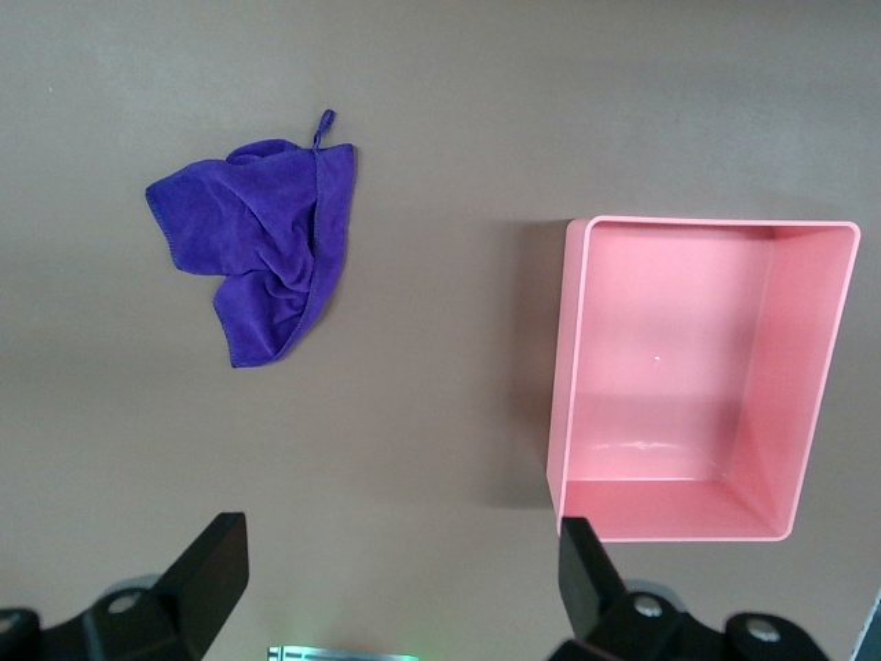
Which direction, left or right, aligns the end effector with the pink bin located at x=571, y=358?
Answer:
right
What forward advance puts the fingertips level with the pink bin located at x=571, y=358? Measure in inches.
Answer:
13.7 inches
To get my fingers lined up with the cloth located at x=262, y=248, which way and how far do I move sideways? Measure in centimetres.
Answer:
16.7 centimetres left
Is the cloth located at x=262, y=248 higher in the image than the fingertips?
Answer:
yes
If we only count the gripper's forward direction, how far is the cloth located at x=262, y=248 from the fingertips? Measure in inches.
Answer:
15.0 inches
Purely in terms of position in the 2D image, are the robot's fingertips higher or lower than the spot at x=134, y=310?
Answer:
lower
